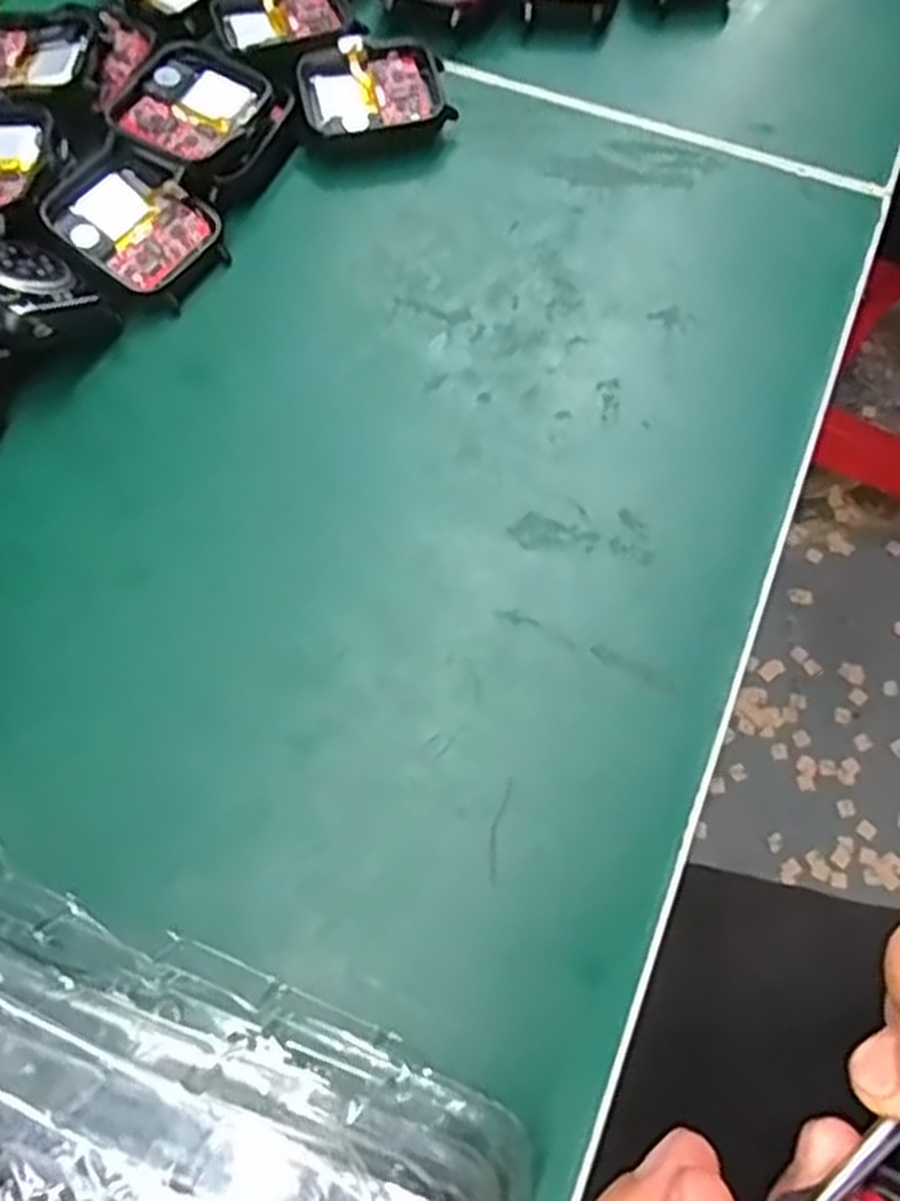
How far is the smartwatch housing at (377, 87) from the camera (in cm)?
28.8
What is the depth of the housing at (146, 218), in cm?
26.6
